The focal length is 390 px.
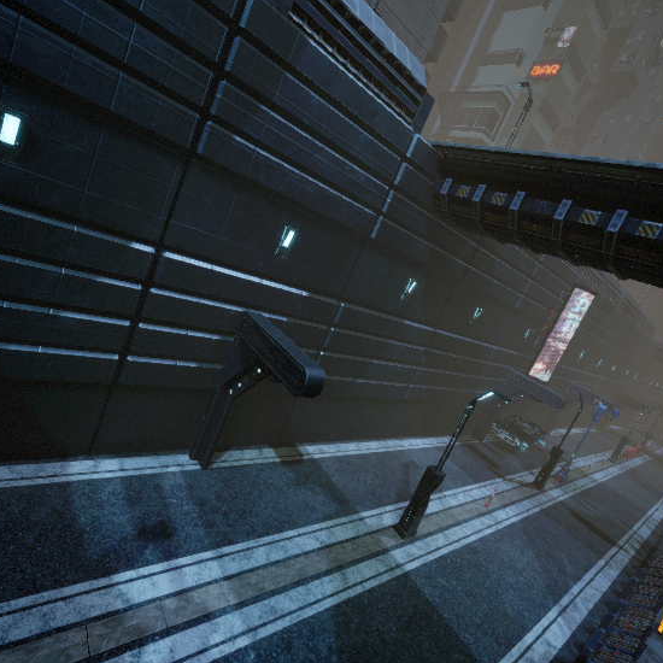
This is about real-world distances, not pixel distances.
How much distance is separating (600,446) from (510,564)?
30.0 meters

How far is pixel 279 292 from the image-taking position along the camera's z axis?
1160 cm

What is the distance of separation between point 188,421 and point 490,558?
11.1 metres

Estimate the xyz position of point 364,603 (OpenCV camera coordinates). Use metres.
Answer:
(0.85, 6.71, 9.79)

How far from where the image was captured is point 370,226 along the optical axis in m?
12.5

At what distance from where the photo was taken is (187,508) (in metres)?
10.4

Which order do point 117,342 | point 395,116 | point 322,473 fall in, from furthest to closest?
1. point 322,473
2. point 395,116
3. point 117,342

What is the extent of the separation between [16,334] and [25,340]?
223 millimetres

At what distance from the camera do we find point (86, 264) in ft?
28.0

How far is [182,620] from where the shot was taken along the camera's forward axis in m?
7.83

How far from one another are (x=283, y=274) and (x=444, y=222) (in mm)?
7066

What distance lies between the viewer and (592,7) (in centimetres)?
3865

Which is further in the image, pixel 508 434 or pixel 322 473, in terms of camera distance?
pixel 508 434

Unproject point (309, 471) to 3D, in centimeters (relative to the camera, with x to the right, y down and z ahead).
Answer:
(-75, 496, 1396)

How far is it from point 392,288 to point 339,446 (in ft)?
23.0

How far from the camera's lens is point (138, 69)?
755 cm

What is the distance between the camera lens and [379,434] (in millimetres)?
18457

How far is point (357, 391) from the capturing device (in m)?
15.8

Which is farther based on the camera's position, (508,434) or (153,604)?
(508,434)

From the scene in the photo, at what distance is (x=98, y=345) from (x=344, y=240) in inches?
291

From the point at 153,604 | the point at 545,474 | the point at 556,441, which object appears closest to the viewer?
the point at 153,604

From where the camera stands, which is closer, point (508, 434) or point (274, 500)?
point (274, 500)

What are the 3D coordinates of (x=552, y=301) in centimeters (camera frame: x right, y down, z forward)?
(1365, -185, 2303)
